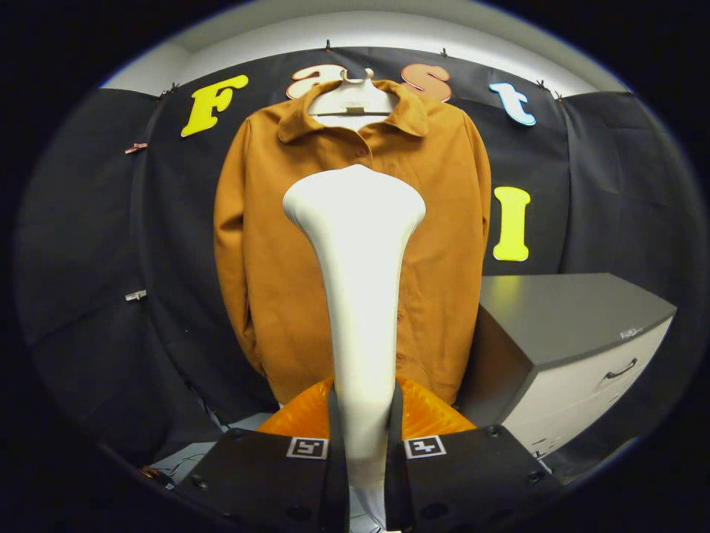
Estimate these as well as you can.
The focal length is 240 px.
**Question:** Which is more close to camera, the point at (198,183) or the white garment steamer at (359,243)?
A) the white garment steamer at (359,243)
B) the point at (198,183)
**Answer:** A) the white garment steamer at (359,243)

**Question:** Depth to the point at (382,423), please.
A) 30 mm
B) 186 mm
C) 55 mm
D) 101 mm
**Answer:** D) 101 mm

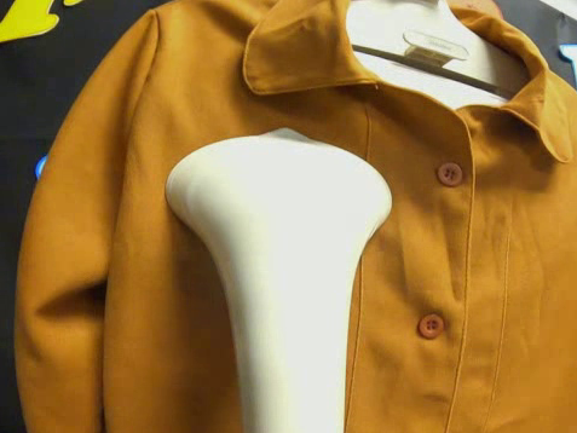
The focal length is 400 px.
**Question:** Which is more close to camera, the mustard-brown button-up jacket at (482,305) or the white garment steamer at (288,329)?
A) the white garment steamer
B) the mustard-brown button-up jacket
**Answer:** A) the white garment steamer

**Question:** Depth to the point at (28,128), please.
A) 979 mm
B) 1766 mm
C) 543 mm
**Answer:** C) 543 mm

